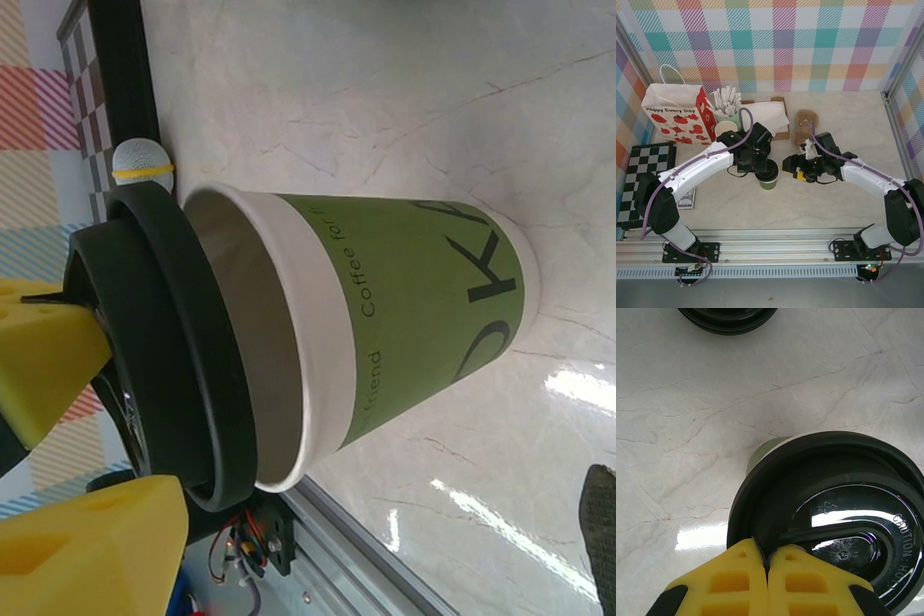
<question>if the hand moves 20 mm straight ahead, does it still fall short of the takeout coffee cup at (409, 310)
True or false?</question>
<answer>True</answer>
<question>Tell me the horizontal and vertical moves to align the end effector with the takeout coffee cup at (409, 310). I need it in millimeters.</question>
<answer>Right: 7 mm, up: 14 mm</answer>
